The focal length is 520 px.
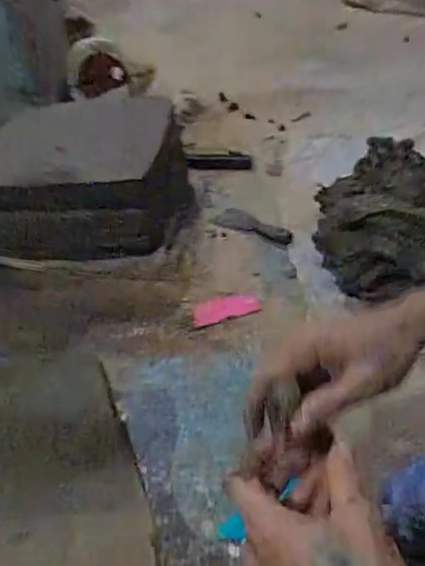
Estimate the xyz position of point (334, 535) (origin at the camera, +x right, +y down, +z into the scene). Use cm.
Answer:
(6.9, 14.2, 28.2)

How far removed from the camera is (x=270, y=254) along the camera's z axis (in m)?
0.94

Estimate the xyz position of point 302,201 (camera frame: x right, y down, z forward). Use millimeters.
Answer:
(212, -190, 1224)

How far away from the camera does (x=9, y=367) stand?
25.22 inches

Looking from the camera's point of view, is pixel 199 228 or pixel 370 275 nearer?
pixel 370 275

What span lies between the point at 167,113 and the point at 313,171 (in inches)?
16.05

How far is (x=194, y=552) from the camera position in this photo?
559mm

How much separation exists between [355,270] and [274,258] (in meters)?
0.17

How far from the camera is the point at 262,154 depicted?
1304 millimetres

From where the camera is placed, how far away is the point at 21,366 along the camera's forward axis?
0.65m

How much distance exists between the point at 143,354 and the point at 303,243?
35.8 cm

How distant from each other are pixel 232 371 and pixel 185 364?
70 mm

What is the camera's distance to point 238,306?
855 millimetres

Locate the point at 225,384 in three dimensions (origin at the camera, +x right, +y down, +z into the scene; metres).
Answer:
(0.018, 0.145, 0.724)

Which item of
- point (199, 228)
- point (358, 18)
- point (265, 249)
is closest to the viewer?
point (265, 249)

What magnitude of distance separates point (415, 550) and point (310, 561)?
30.2cm

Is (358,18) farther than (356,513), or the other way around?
(358,18)

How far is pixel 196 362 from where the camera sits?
754 millimetres

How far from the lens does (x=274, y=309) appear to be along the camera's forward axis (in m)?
0.84

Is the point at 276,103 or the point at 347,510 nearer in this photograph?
the point at 347,510

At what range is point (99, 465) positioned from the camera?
0.62 meters

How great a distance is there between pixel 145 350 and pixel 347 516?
558mm

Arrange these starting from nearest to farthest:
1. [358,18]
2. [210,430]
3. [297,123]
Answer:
[210,430]
[297,123]
[358,18]
